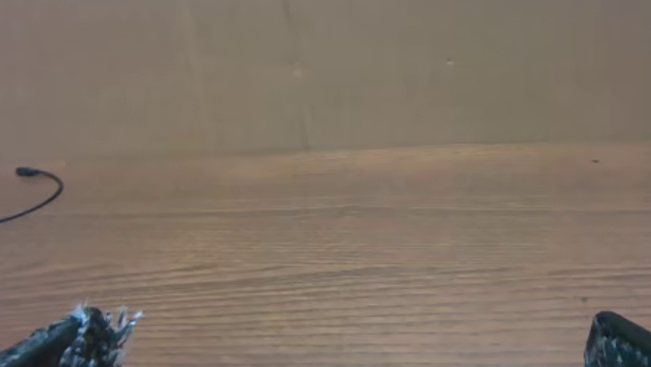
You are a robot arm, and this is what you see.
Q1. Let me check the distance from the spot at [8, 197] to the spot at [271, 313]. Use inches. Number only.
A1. 18.6

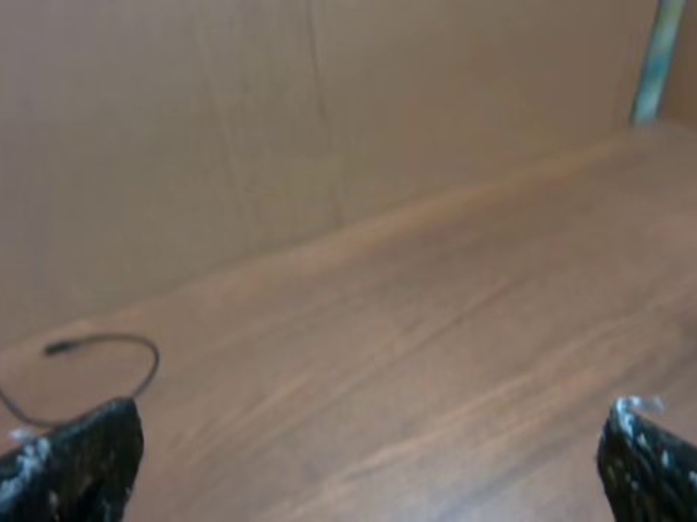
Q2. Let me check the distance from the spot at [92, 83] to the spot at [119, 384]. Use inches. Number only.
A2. 12.9

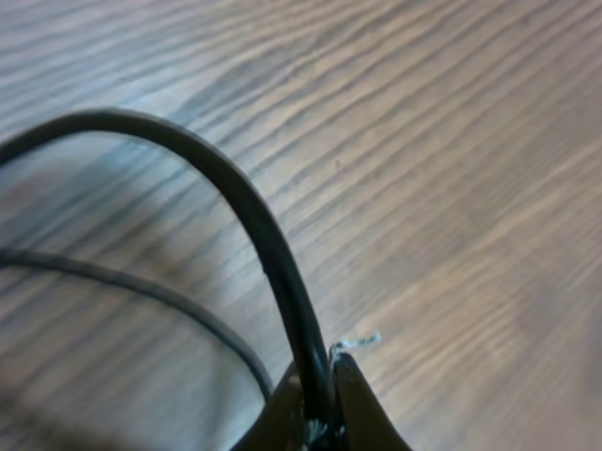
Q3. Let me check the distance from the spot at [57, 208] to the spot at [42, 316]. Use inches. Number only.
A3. 1.4

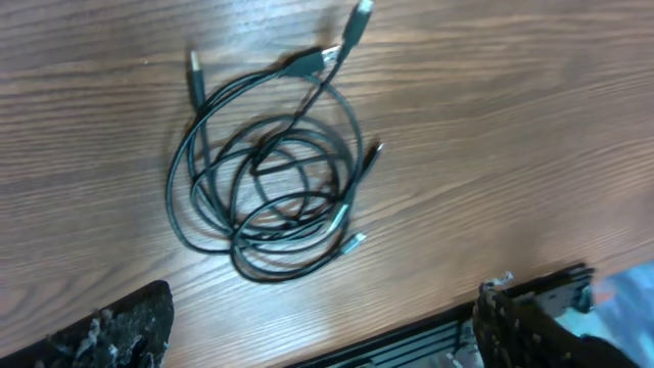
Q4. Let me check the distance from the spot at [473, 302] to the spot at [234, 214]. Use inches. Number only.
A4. 14.6

